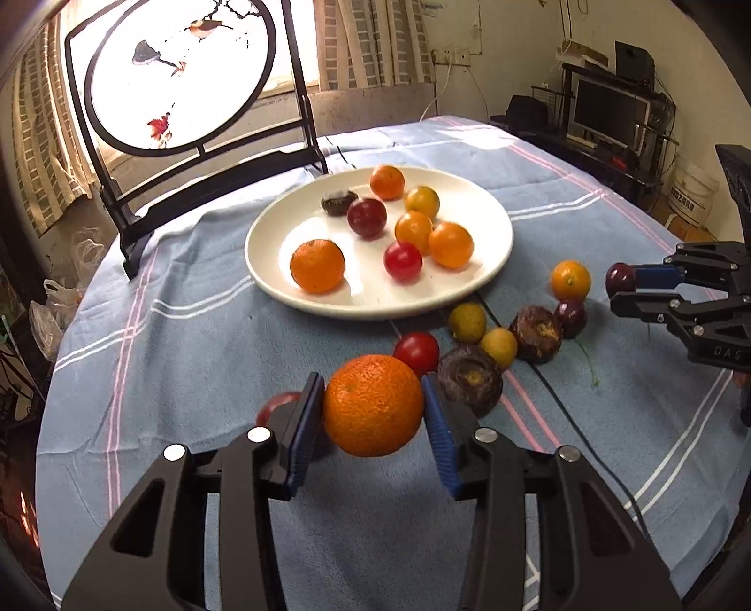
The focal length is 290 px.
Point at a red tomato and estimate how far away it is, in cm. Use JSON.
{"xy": [417, 351], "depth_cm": 16.9}
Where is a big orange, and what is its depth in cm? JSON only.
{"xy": [373, 405], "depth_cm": 10.0}
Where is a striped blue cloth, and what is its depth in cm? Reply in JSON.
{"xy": [188, 357], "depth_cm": 20.8}
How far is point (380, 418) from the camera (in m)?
0.10
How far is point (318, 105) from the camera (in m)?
0.90
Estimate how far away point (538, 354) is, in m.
0.17
